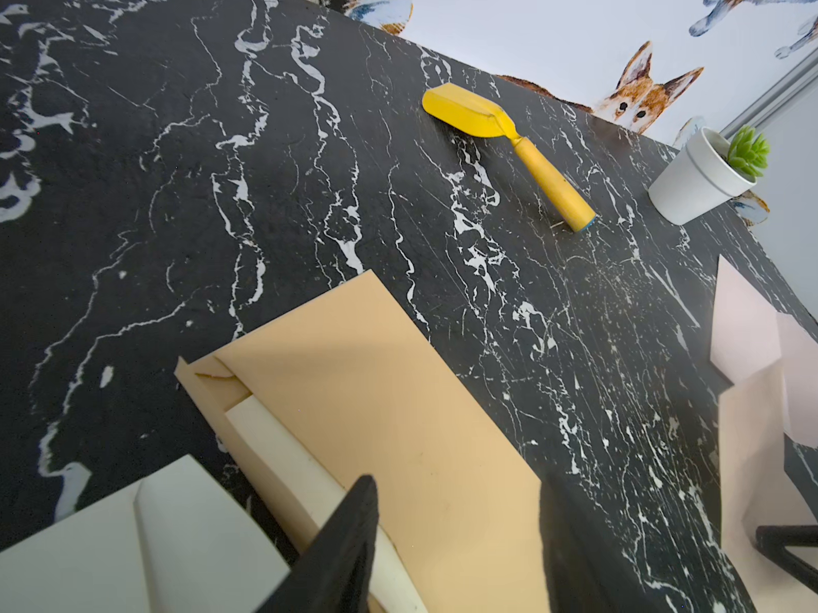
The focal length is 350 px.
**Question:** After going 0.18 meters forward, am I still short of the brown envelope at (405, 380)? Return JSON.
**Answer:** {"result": false}

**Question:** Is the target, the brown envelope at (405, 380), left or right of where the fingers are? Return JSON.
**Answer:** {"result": "left"}

